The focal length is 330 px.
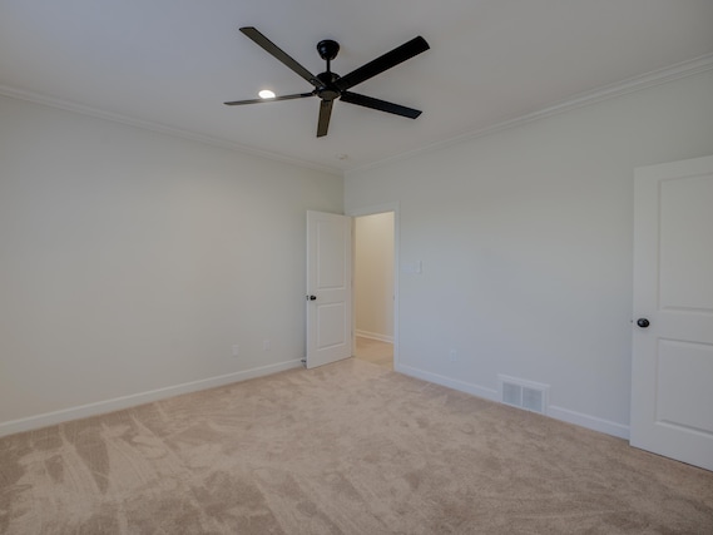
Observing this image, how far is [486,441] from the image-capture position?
2573 mm

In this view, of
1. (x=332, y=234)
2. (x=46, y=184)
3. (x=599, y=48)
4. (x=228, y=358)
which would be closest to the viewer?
(x=599, y=48)

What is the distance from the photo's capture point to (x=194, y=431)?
2.63 meters

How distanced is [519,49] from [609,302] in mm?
1985

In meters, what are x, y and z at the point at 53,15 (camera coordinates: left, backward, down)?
(1.68, -1.78, -1.40)

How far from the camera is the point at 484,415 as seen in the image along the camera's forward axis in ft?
9.92

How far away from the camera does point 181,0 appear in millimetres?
1698

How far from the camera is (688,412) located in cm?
235

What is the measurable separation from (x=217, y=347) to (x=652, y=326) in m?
3.82

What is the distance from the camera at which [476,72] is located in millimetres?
2416

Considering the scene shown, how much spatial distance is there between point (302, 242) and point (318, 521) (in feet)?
10.5

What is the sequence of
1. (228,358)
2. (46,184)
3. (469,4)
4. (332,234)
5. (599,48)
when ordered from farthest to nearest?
1. (332,234)
2. (228,358)
3. (46,184)
4. (599,48)
5. (469,4)

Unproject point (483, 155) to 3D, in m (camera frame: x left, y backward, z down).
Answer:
(-1.27, -3.45, -1.12)

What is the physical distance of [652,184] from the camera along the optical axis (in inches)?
95.6

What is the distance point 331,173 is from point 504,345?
122 inches

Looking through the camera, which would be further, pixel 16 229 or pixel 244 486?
pixel 16 229

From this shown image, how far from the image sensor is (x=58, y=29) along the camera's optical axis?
1.88 metres

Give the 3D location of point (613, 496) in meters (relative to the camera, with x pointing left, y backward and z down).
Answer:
(-1.47, -2.00, 1.32)

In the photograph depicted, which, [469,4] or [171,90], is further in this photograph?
[171,90]

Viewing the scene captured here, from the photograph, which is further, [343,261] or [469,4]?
[343,261]

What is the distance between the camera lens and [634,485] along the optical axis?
2.11m

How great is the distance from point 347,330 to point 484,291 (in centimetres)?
208

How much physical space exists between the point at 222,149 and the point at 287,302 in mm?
1958
